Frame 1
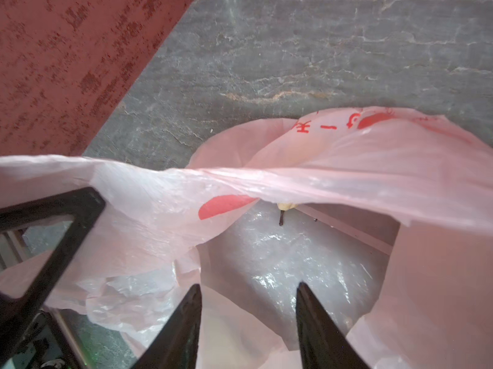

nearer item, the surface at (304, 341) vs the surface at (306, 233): the surface at (304, 341)
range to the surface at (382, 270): 22 cm
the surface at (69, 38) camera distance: 36 cm
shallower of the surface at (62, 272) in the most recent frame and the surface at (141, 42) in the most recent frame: the surface at (62, 272) in the most recent frame
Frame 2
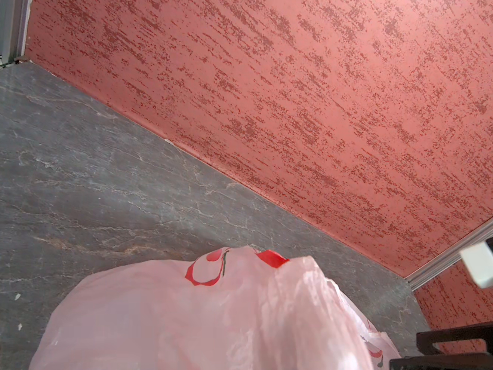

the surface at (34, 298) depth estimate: 29 cm
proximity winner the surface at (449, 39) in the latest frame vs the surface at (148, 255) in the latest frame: the surface at (148, 255) in the latest frame
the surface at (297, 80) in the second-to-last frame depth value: 31 cm
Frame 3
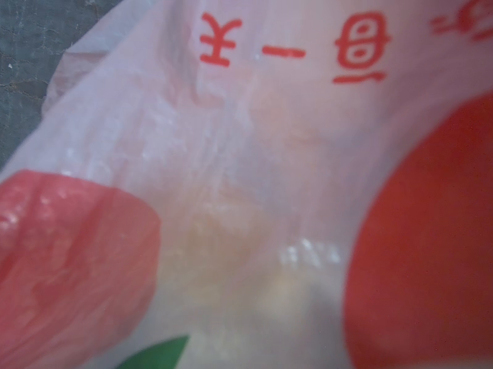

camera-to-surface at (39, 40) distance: 18 cm
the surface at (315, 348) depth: 8 cm
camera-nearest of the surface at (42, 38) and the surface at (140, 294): the surface at (140, 294)
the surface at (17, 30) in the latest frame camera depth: 19 cm
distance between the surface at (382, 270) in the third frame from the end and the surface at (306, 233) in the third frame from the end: 8 cm
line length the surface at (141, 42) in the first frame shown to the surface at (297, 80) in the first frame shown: 38 cm
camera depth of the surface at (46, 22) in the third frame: 18 cm
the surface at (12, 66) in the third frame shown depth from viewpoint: 19 cm
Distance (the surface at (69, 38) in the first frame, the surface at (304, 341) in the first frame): 53 cm
